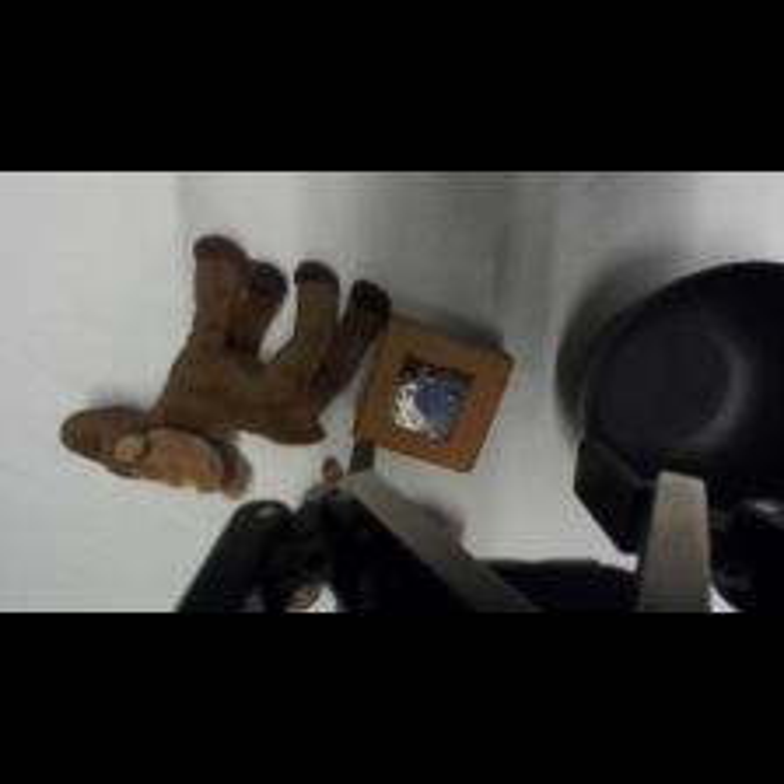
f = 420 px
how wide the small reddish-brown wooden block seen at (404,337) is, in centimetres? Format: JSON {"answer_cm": 8.8}
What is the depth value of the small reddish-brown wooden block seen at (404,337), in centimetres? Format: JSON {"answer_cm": 28.4}
